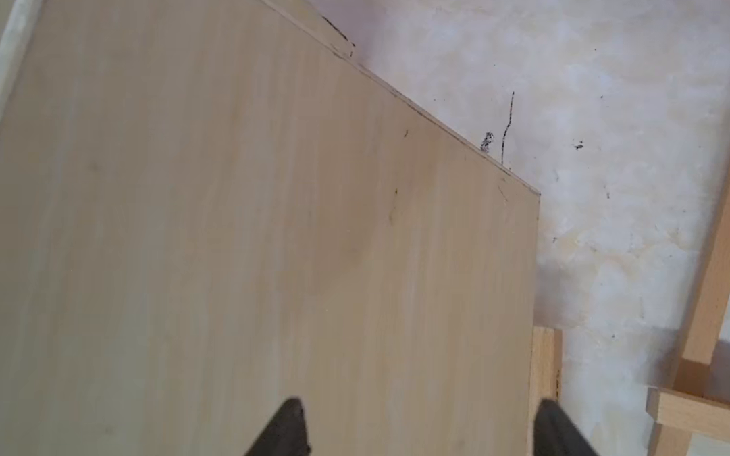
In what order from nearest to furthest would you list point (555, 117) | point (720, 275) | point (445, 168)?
point (445, 168) < point (720, 275) < point (555, 117)

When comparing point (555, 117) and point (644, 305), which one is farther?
point (555, 117)

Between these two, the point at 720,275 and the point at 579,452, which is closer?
the point at 579,452

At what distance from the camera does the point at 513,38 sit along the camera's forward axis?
40.2 cm

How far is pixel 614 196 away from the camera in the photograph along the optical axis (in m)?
0.36

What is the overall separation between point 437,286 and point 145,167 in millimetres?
144

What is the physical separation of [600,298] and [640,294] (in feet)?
0.10

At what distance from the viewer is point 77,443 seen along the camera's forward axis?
11.3 centimetres

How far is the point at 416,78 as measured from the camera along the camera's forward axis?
0.42m

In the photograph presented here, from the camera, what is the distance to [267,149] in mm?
146

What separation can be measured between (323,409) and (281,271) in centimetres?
5.0

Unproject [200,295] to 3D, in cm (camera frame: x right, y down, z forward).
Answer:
(-4.4, 1.6, 13.2)

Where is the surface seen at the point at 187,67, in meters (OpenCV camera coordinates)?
(-0.048, -0.041, 0.125)

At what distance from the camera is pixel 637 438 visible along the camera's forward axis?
331 mm

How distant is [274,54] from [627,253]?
323mm

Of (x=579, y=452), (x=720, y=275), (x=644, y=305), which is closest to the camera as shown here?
(x=579, y=452)

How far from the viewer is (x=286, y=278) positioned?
15.4 centimetres

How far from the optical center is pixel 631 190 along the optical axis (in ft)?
1.17

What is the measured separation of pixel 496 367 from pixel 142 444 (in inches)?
7.91

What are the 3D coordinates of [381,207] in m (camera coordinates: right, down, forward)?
(0.008, -0.009, 0.190)

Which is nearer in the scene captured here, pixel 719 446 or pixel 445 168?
pixel 445 168

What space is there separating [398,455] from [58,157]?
0.536 feet

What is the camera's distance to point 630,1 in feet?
1.24
